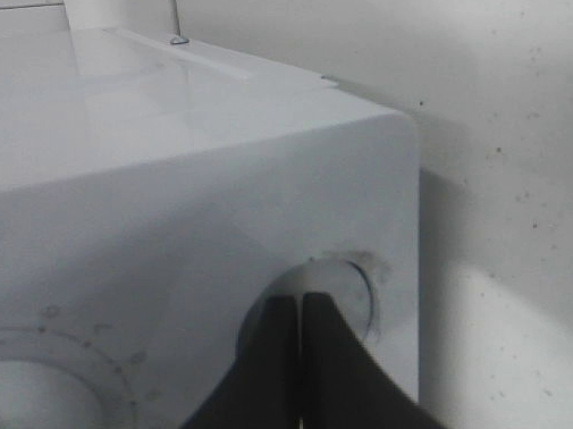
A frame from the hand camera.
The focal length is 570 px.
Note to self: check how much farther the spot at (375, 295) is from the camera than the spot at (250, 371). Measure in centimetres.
It's 3.8 centimetres deeper.
